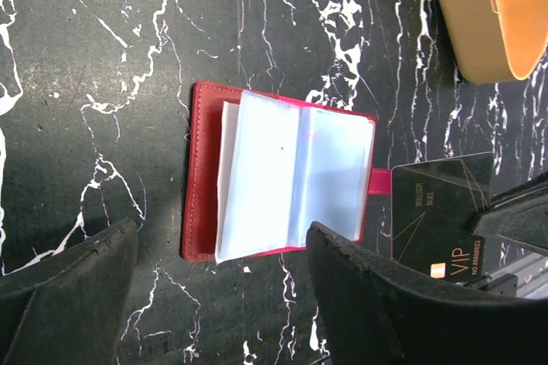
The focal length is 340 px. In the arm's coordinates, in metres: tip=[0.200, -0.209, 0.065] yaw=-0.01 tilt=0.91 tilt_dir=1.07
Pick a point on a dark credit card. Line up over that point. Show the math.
Dark credit card: pixel (442, 187)
Where the gripper would land: (175, 211)
Gap right in the picture ~ 0.129 m
Gap up in the picture ~ 0.015 m
Picture right, in the arm's axes = (cos(yaw), sin(yaw)) = (cos(-0.01), sin(-0.01)) = (1.000, -0.010)
Picture up, in the arm's axes = (-sin(yaw), cos(yaw)) = (0.010, 1.000)
Move = gap right * picture right + gap up * picture up = 0.129 * (1.000, -0.010) + 0.015 * (0.010, 1.000) = (0.129, 0.014) m
Goal = tip + move = (0.200, -0.209) + (0.129, 0.014) = (0.329, -0.195) m
Length of the move = sqrt(0.129**2 + 0.014**2) = 0.130 m
Lined up already (within 0.02 m)? 0.130 >= 0.02, so no
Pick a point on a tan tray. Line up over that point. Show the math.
Tan tray: pixel (498, 28)
Where the gripper would land: (175, 211)
Gap right in the picture ~ 0.263 m
Gap up in the picture ~ 0.137 m
Picture right, in the arm's axes = (cos(yaw), sin(yaw)) = (cos(-0.01), sin(-0.01)) = (1.000, -0.010)
Picture up, in the arm's axes = (-sin(yaw), cos(yaw)) = (0.010, 1.000)
Move = gap right * picture right + gap up * picture up = 0.263 * (1.000, -0.010) + 0.137 * (0.010, 1.000) = (0.264, 0.134) m
Goal = tip + move = (0.200, -0.209) + (0.264, 0.134) = (0.464, -0.075) m
Length of the move = sqrt(0.264**2 + 0.134**2) = 0.296 m
Lined up already (within 0.02 m)? 0.296 >= 0.02, so no
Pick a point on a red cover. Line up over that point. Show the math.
Red cover: pixel (212, 93)
Where the gripper would land: (175, 211)
Gap right in the picture ~ 0.020 m
Gap up in the picture ~ 0.068 m
Picture right, in the arm's axes = (cos(yaw), sin(yaw)) = (cos(-0.01), sin(-0.01)) = (1.000, -0.010)
Picture up, in the arm's axes = (-sin(yaw), cos(yaw)) = (0.010, 1.000)
Move = gap right * picture right + gap up * picture up = 0.020 * (1.000, -0.010) + 0.068 * (0.010, 1.000) = (0.021, 0.068) m
Goal = tip + move = (0.200, -0.209) + (0.021, 0.068) = (0.221, -0.141) m
Length of the move = sqrt(0.021**2 + 0.068**2) = 0.071 m
Lined up already (within 0.02 m)? 0.071 >= 0.02, so no
